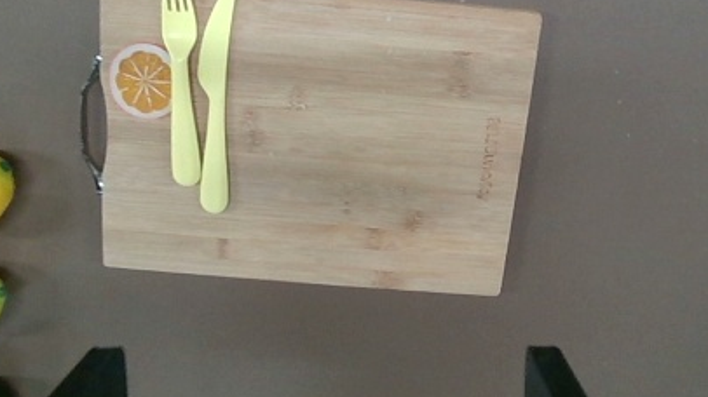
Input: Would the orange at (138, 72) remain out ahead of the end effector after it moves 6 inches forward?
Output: Yes.
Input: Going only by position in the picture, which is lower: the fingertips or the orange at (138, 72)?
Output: The fingertips.
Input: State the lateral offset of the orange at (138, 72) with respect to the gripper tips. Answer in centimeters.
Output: 16.5 left
